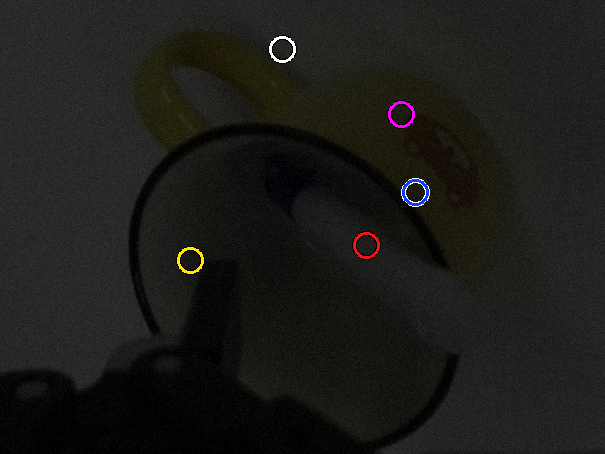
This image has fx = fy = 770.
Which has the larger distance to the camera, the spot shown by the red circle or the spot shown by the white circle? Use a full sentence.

Of the pair the spot shown by the red circle and the spot shown by the white circle, the one farther out is the spot shown by the white circle.

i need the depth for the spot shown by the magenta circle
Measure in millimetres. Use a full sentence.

Looking through the camera, the spot shown by the magenta circle is about 215mm away.

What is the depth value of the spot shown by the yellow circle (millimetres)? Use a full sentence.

The spot shown by the yellow circle appears at a camera distance of 232mm.

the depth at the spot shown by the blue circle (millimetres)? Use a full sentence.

The distance from the camera to the spot shown by the blue circle comes out to 190mm.

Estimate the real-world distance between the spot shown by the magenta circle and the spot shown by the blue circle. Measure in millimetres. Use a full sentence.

The vector from the spot shown by the magenta circle to the spot shown by the blue circle has a length of 34mm.

